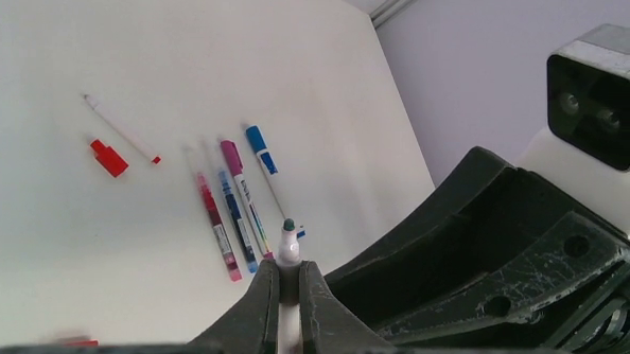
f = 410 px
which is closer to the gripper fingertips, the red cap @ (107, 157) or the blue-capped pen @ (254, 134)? red cap
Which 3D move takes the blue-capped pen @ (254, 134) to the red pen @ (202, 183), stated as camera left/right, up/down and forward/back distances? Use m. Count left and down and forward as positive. (0.046, 0.065, -0.070)
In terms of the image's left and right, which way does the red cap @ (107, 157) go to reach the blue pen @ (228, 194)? right
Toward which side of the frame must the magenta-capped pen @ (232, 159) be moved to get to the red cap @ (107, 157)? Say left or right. left
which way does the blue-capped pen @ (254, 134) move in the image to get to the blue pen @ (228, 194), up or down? down
